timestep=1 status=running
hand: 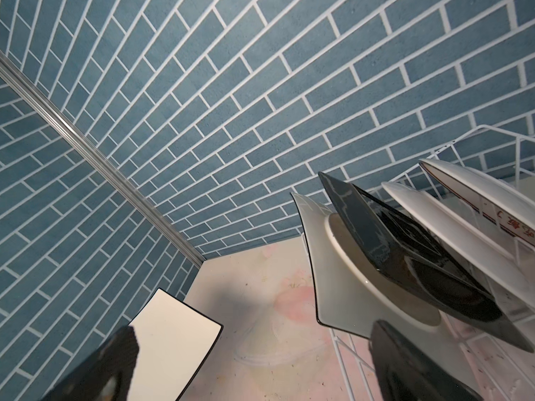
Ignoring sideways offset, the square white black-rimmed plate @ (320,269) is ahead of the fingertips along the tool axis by twelve centimetres.
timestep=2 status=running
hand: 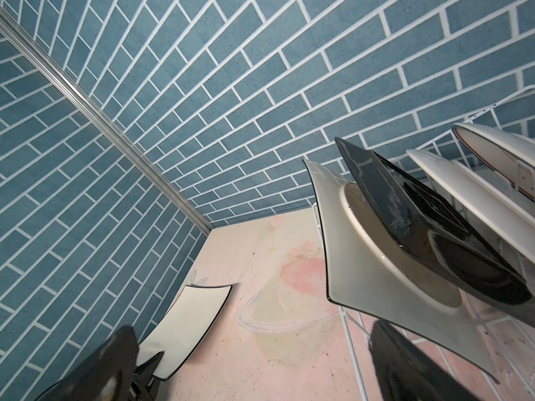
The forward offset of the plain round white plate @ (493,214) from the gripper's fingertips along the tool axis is twelve centimetres.
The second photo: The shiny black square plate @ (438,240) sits twenty centimetres from the gripper's fingertips.
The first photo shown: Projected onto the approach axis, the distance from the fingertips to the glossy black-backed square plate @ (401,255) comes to twelve centimetres.
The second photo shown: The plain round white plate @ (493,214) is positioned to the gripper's right.
